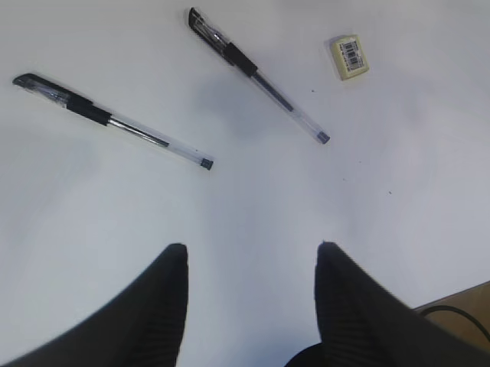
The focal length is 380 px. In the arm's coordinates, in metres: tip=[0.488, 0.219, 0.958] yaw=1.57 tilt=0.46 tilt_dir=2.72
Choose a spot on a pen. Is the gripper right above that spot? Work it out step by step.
Pen: at (33, 83)
Where the gripper would land: (203, 222)
Error right in the image ≈ -0.121 m
Error up in the image ≈ 0.099 m
Image right, in the arm's axes = (cos(yaw), sin(yaw)) = (cos(1.57), sin(1.57)) = (0.001, 1.000)
Image up, in the arm's axes = (-sin(yaw), cos(yaw)) = (-1.000, 0.001)
Move = error right × image right + error up × image up = -0.121 × (0.001, 1.000) + 0.099 × (-1.000, 0.001) = (-0.099, -0.121) m
New position = tip + move = (0.488, 0.219) + (-0.099, -0.121) = (0.389, 0.098) m
Length of the move = √((-0.099)² + (-0.121)²) = 0.156 m
Lined up (within 0.02 m)? 0.156 ≥ 0.02, so no
